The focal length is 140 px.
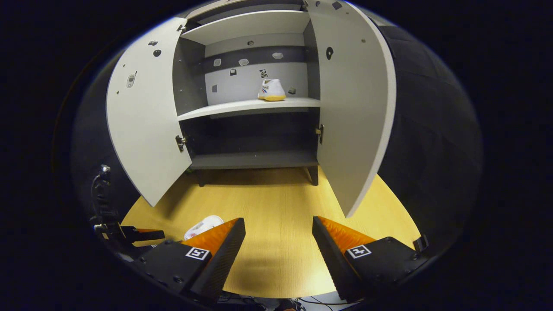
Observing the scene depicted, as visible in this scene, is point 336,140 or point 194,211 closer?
point 336,140

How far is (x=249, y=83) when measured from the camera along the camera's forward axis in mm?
534

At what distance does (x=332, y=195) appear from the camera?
1.454 feet

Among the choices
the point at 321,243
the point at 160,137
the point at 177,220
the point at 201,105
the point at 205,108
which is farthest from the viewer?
the point at 201,105

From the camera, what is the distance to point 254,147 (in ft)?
1.800

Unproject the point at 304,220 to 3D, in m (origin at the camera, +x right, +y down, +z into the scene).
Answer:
(0.081, 0.204, 0.363)

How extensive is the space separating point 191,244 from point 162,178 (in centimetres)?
34.1

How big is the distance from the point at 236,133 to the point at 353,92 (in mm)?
616

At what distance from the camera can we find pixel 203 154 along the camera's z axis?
507mm

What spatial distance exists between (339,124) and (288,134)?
0.429 metres

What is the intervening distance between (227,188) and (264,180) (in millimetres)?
156

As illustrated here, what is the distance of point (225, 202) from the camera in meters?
0.438

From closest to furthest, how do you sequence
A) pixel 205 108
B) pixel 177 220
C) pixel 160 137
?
pixel 160 137, pixel 177 220, pixel 205 108

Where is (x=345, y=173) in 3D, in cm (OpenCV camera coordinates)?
(13.3, 3.2, 24.3)

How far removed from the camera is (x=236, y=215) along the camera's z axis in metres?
0.387

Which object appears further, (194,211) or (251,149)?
(251,149)

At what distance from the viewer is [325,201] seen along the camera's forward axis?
1.388ft

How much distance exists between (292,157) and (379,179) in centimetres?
42.4

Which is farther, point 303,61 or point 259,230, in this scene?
point 303,61

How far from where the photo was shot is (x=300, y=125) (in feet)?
2.220

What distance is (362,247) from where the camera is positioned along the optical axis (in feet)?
0.199

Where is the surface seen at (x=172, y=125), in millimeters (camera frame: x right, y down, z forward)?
(-336, -122, 331)

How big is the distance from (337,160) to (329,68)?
23.9cm
